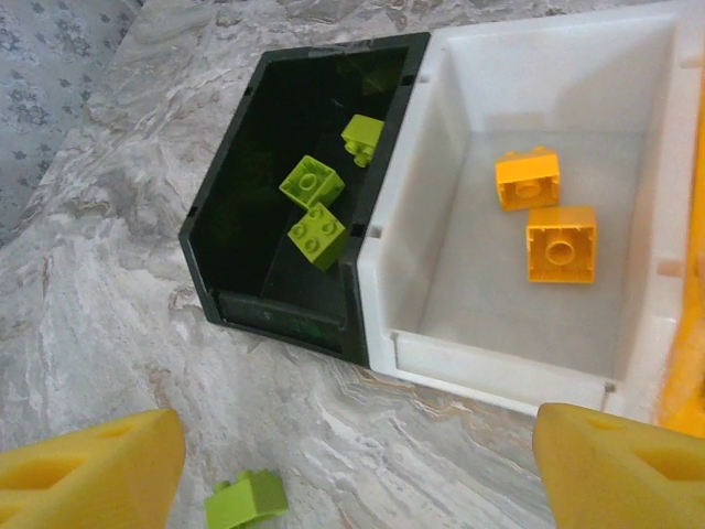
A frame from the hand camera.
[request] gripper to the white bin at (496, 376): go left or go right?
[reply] Right
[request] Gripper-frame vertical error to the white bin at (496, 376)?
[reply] Down: 5.3 cm
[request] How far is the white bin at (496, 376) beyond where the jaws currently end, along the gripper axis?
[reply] 8.1 cm
